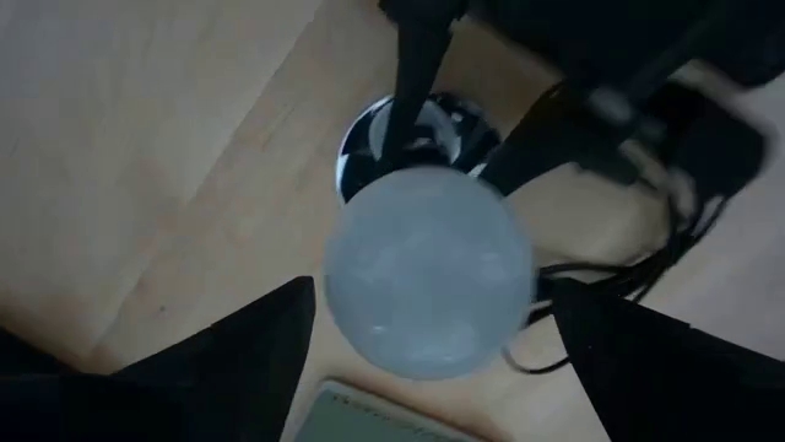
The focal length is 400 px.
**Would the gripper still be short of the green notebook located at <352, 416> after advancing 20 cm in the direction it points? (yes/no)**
no

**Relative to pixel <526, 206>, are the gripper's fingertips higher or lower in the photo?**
In the photo, the gripper's fingertips appear lower than pixel <526, 206>.

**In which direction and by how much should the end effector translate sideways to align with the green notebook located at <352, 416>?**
4.1 cm left to line up with the green notebook located at <352, 416>.

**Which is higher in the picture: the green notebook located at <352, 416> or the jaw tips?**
The jaw tips are higher in the picture.

